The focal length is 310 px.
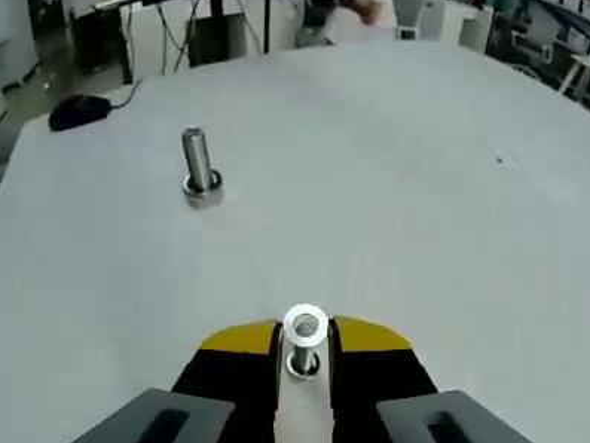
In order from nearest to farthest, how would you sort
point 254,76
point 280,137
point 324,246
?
point 324,246, point 280,137, point 254,76

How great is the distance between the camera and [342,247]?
24.1cm

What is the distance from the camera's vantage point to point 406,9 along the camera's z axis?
1.853m

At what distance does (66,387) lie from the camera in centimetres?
14.4

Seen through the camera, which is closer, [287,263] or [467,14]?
[287,263]

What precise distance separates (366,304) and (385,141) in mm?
215

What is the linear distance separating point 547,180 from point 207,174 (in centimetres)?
40.3

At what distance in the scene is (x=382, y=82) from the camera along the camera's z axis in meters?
0.490

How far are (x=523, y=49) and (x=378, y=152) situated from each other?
15.110 feet

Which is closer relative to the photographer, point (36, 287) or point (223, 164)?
point (36, 287)

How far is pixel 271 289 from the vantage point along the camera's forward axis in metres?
0.214

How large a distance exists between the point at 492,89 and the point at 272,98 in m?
0.468

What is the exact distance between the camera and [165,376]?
0.539 feet

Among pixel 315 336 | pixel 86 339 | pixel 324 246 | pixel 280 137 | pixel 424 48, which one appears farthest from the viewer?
pixel 424 48

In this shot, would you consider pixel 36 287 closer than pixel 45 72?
Yes

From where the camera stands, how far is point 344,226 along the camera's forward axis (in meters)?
0.256

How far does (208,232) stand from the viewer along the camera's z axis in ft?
0.813

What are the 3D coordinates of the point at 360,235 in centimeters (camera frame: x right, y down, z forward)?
(5.2, 1.2, 24.9)

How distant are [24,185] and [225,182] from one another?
267 millimetres

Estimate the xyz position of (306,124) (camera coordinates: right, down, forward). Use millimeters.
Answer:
(15, -119, 372)

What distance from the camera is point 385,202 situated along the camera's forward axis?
277 millimetres

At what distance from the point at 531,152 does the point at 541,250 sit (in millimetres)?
205

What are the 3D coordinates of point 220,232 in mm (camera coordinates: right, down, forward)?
(-59, 10, 248)
